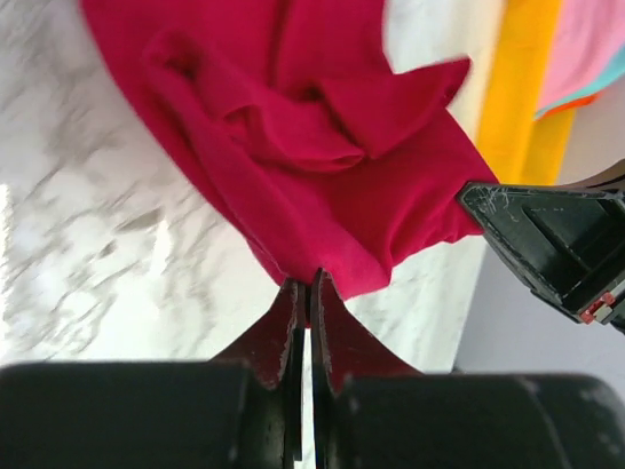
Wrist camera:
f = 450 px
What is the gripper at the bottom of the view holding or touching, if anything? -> It seems to be at the edge of the red fabric.
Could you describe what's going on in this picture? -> A crumpled, deep red cloth lies on a white surface with a grey marbled pattern, with dark gripper jaws reaching in from the bottom and another dark gripper-like tool at the right. Along the upper right there is something yellow, with pink and turquoise items beyond it.
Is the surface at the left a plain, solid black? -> No, it's white with grey marbling.
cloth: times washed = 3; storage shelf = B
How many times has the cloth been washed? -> 3 times
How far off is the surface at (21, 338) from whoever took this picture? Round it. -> Around 20 cm.
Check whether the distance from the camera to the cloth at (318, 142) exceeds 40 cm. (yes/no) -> No.
